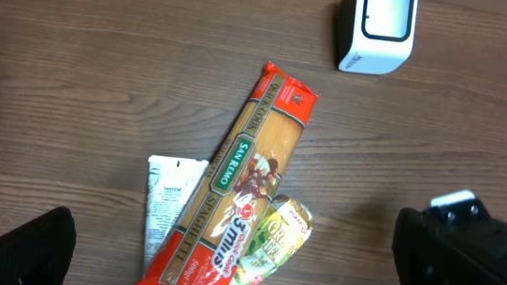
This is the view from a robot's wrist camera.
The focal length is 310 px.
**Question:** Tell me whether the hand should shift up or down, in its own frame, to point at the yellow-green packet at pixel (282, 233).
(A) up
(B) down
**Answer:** B

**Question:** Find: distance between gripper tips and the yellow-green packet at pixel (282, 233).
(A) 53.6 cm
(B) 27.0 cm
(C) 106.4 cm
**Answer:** B

